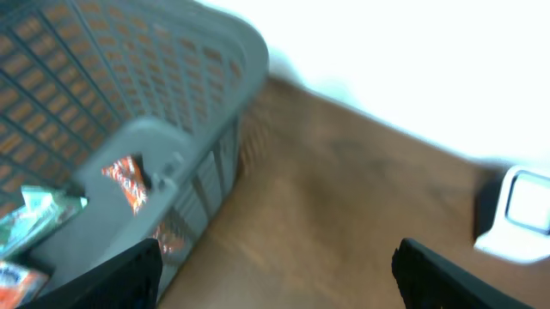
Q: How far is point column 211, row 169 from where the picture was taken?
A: 0.291 m
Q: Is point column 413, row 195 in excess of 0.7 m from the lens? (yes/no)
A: No
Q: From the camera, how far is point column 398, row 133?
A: 0.552 m
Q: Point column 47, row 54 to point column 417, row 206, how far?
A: 0.583 m
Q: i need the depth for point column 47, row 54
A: 0.337 m
